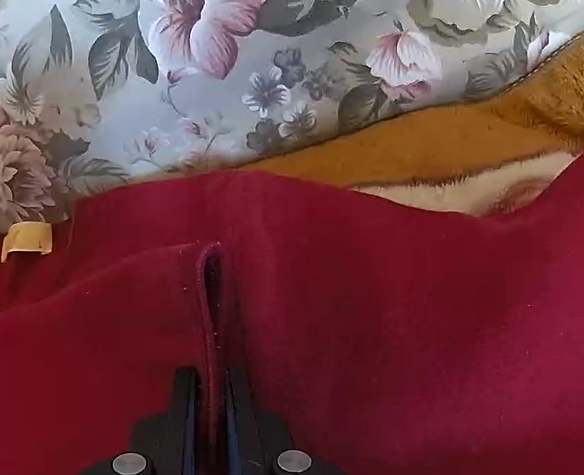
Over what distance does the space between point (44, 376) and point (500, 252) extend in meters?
0.16

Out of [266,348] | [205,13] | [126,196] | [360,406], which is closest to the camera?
[360,406]

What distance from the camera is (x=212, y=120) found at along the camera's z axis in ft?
0.67

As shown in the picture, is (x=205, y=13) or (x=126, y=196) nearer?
(x=205, y=13)

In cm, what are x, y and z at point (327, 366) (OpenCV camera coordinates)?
(1.1, 3.7, 11.8)

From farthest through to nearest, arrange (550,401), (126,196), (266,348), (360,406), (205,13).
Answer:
(126,196) → (205,13) → (266,348) → (360,406) → (550,401)

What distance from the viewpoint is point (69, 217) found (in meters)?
0.23

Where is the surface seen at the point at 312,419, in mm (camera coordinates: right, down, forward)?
(7, 50, 110)

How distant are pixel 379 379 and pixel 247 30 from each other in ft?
0.51

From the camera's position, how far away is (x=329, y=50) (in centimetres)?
18.6

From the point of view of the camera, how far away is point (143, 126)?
203 millimetres

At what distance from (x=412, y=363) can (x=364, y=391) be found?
15 mm

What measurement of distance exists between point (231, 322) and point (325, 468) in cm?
6.5

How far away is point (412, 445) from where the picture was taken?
9.6 centimetres

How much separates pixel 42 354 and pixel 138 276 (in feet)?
0.17

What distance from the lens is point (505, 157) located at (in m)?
0.16

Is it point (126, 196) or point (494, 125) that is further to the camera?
point (126, 196)

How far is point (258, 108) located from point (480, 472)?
0.589 ft

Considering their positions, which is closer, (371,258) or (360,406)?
(360,406)

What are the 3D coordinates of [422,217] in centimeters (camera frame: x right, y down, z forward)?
(4.4, -0.7, 13.8)

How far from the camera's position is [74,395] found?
0.398 ft

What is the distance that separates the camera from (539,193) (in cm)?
13.8

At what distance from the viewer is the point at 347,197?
0.16 metres
